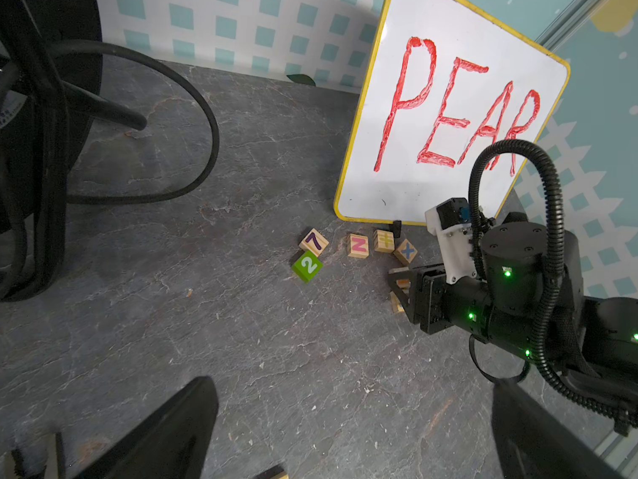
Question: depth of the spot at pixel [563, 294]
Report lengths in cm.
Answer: 19.5 cm

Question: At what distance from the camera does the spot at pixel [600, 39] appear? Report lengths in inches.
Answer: 19.9 in

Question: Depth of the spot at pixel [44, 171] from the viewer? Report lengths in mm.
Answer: 234 mm

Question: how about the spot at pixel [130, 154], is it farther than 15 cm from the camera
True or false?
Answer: True

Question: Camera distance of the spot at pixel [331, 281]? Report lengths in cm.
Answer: 39.9 cm

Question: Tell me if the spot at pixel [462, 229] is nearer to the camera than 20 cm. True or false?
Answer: False

